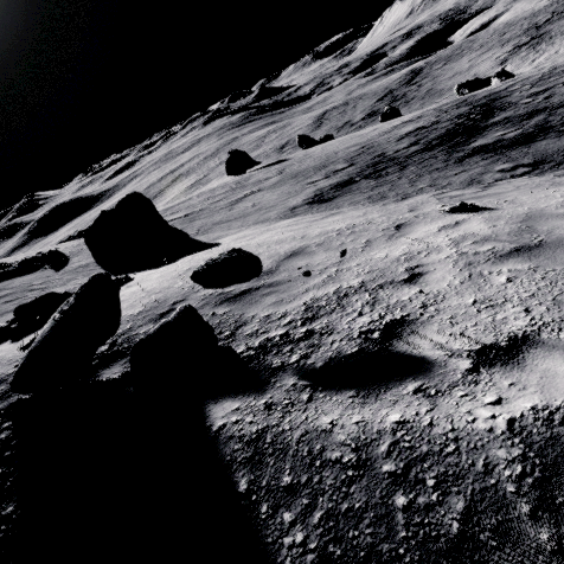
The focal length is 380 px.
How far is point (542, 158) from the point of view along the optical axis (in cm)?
1174

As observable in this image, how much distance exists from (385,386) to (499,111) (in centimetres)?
1919

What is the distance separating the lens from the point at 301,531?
2625 mm

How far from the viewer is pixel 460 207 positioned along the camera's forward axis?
764cm

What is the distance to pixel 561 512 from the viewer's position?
2257 mm

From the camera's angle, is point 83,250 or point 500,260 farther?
point 83,250

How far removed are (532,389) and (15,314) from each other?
28.5 ft

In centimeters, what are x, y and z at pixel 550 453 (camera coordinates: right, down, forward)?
(155, 98, 245)

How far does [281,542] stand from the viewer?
2624 mm

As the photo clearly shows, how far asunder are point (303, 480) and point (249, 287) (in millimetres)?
4271

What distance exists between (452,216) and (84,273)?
11447 millimetres

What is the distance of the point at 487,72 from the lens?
172 ft

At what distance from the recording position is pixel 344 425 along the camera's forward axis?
3.03 m

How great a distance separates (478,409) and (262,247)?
6656mm

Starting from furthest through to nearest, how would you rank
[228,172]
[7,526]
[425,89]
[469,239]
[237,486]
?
[425,89]
[228,172]
[469,239]
[7,526]
[237,486]

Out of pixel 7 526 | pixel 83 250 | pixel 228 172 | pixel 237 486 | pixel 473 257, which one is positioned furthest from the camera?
pixel 228 172

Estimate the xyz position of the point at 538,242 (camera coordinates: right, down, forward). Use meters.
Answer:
(3.42, -0.57, 5.33)

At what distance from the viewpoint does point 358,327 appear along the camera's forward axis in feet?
14.4

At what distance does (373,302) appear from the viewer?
4896 millimetres

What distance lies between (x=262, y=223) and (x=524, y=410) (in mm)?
11540

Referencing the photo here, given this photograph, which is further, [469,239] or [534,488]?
[469,239]

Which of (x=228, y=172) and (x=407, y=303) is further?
(x=228, y=172)

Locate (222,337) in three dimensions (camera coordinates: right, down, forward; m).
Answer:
(-0.84, 0.73, 5.27)
